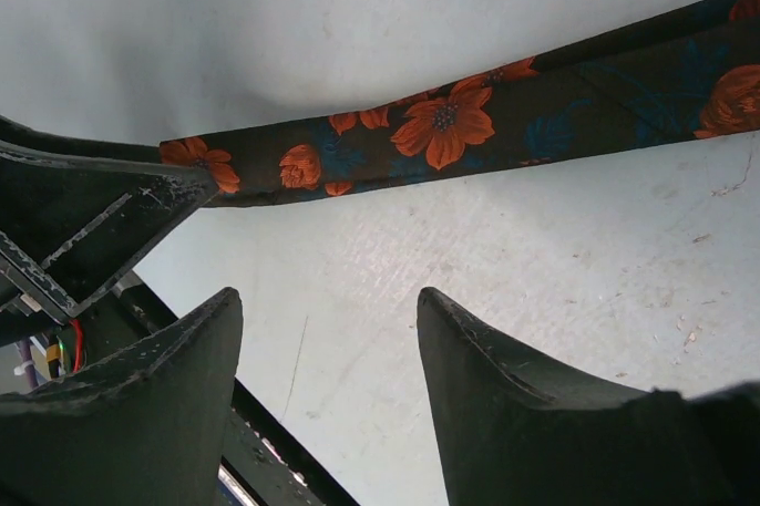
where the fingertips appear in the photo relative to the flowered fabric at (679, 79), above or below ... Below.
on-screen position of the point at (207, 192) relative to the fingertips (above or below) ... Above.
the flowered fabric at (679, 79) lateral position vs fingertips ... Right 0.119 m.
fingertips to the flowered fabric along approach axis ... 0.063 m.
